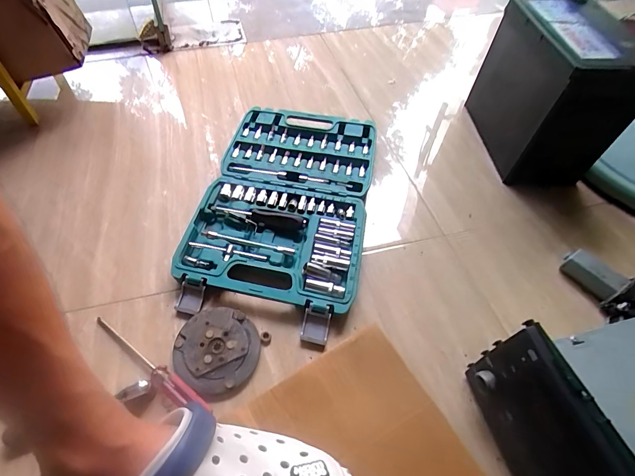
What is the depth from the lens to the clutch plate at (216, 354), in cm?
44.0
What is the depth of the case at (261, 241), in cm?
56.4
